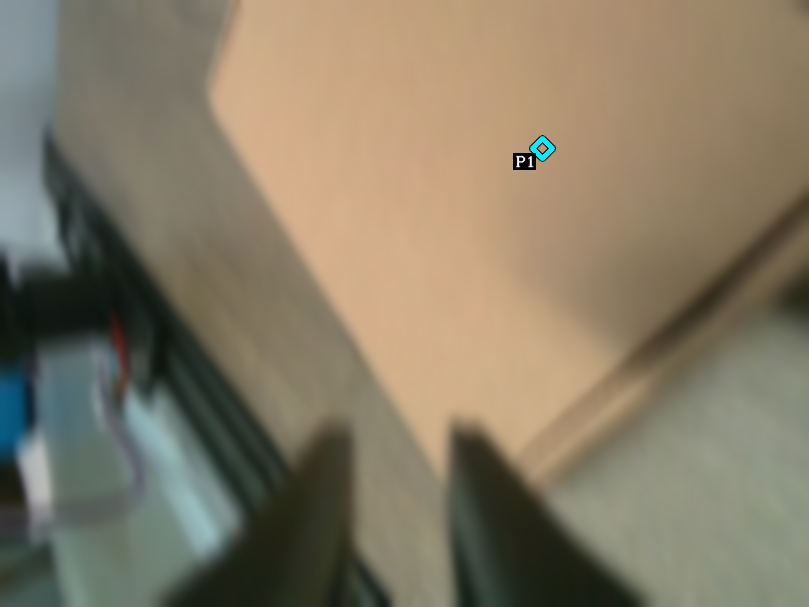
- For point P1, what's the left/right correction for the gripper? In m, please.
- From here, 0.031 meters right.
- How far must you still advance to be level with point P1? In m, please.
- That'd be 0.052 meters.
